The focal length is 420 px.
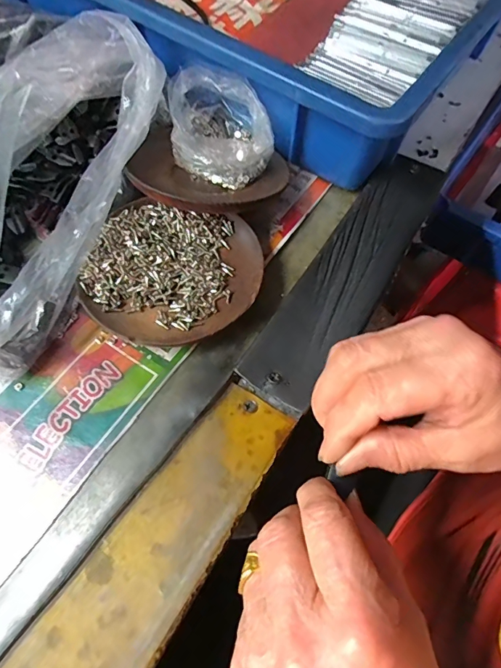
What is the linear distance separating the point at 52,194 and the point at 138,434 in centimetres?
18.8

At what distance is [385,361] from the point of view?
0.18 m

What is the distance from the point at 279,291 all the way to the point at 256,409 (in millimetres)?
83

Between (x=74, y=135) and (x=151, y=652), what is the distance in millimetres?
320

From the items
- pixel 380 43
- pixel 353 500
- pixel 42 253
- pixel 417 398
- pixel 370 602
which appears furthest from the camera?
pixel 380 43

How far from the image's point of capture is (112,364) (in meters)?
0.26

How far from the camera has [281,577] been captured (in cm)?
15.7

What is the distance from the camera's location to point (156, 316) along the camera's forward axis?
0.26 m

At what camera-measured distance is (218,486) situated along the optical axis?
225mm

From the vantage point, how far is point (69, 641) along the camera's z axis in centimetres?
19.5

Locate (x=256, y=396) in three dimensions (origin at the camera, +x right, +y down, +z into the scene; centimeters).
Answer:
(0.4, 3.7, 25.0)

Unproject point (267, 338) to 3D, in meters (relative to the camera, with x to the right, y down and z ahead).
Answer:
(0.010, 0.003, 0.258)

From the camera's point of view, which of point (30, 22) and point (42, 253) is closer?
point (42, 253)

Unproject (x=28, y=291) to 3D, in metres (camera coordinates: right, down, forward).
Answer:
(-0.122, -0.023, 0.234)

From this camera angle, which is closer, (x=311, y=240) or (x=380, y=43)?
(x=311, y=240)

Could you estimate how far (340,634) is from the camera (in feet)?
0.44

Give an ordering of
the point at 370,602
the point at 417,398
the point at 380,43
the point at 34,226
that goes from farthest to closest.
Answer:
the point at 380,43 > the point at 34,226 > the point at 417,398 > the point at 370,602

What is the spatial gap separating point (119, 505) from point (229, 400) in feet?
0.26

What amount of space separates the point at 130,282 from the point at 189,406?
3.46 inches

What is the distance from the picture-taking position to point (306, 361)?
0.25 m

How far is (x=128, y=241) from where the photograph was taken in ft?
0.90

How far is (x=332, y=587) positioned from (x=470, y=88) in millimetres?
439
